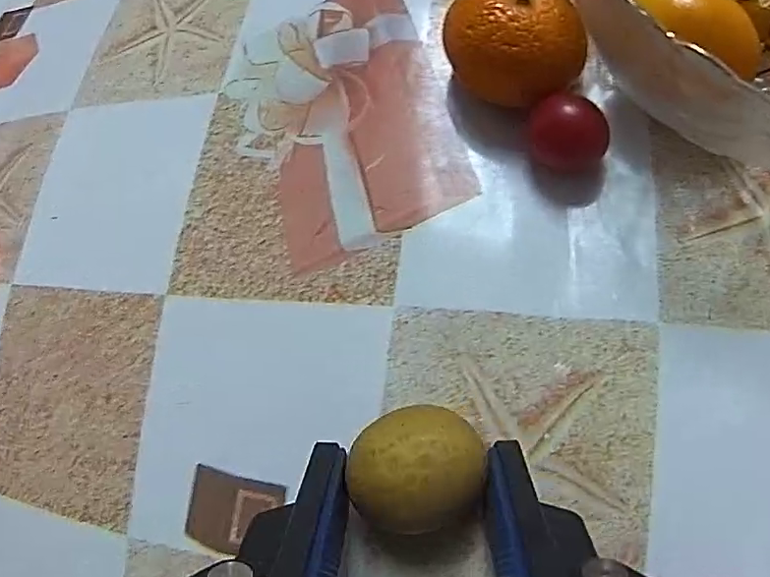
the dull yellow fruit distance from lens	10.8 cm
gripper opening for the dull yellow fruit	2.6 cm
